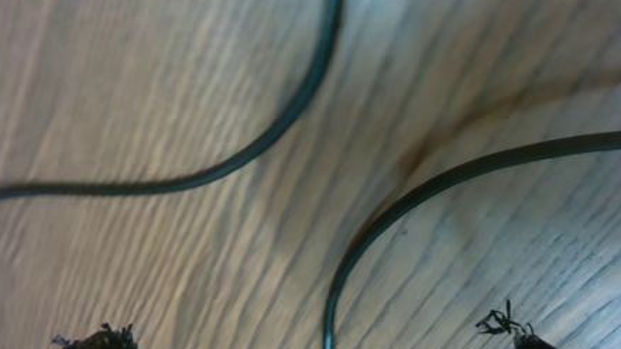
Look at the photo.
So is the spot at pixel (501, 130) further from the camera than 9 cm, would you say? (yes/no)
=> Yes.
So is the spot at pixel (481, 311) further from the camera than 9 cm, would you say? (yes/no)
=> Yes.
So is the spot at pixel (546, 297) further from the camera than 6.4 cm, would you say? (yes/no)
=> Yes.
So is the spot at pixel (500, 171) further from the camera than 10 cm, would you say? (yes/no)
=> Yes.
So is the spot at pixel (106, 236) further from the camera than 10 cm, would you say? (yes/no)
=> Yes.
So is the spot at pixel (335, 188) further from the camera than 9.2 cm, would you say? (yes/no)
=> Yes.
